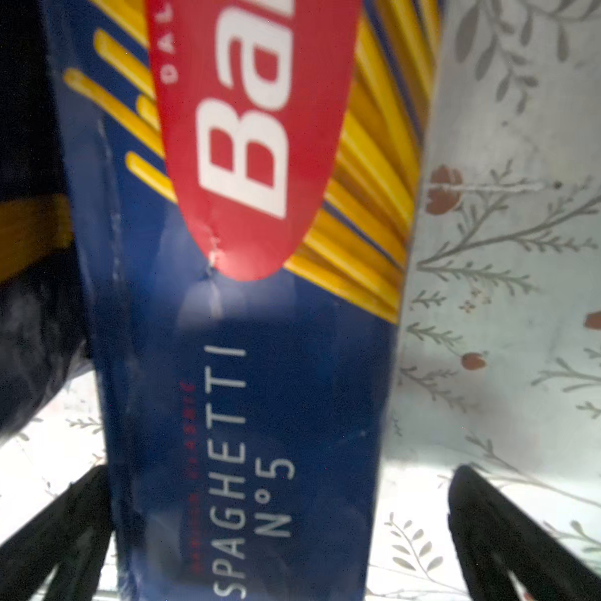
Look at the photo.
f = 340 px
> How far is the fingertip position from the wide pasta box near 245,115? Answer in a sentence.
From the end effector fingertips to the wide pasta box near 245,115 it is 87mm.
